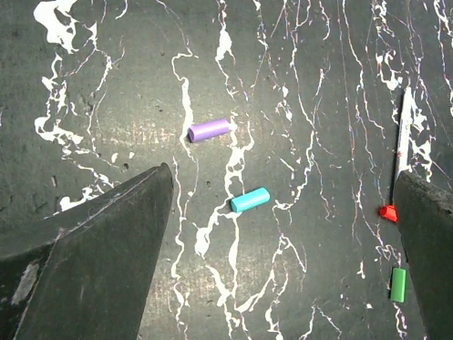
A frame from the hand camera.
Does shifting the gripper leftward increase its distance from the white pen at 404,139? yes
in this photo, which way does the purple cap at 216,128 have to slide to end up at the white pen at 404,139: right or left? right
